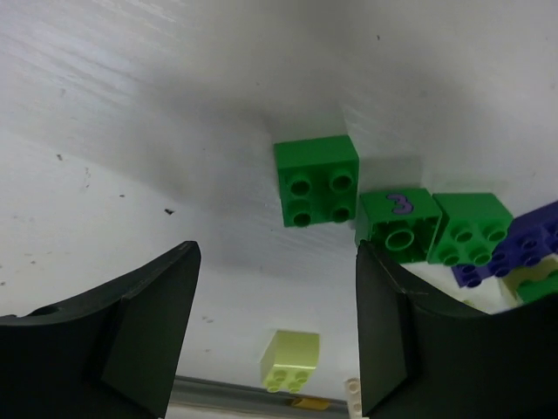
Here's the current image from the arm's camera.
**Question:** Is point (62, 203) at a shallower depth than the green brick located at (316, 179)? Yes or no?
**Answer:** No.

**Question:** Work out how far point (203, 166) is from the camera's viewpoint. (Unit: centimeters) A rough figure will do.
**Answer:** About 15 cm.

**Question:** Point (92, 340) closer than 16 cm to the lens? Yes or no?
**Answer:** Yes.

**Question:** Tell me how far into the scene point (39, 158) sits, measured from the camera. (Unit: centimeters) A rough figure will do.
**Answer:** 14 cm.

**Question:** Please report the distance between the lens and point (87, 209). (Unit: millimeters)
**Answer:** About 157 mm from the camera.

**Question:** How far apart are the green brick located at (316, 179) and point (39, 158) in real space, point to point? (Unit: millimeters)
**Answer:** My estimate is 112 mm.

